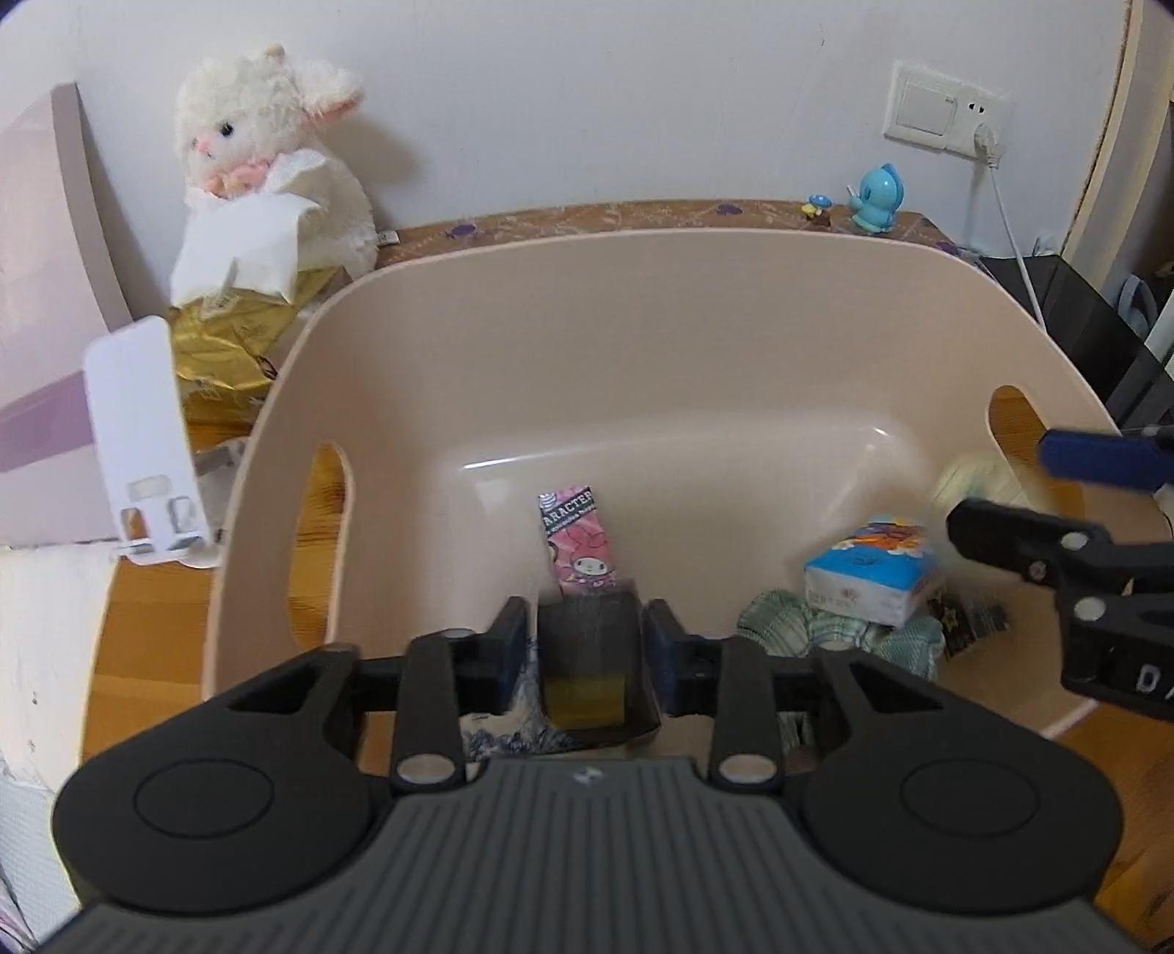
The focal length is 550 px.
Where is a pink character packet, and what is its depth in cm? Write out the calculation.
Location: (579, 539)
Edges: (547, 547), (605, 534)
Span in the image = √((605 − 547)² + (547 − 534)²) = 59 px
Real span ≈ 2.5 cm
Distance from the camera = focal length × real span / span in the image = 550 × 2.5 / 59 = 23.3 cm
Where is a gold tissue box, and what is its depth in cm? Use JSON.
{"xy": [227, 344], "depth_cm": 27.1}
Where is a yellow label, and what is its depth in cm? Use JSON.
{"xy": [586, 701], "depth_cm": 13.1}
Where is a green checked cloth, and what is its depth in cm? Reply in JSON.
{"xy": [807, 630], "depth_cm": 19.6}
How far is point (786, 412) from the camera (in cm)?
28.4
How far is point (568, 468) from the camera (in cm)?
28.0
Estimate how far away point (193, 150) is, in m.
0.27
